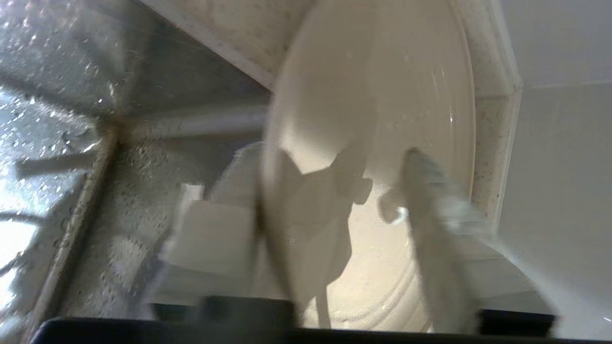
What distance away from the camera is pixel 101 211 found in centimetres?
27.2

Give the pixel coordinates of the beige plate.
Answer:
(383, 71)
